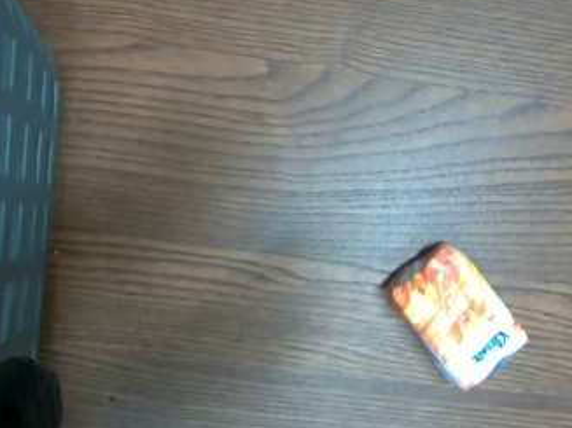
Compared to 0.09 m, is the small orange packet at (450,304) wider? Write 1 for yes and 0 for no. 0
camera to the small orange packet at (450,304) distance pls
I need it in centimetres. 33.7 cm.
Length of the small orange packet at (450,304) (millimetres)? Looks like 82 mm.
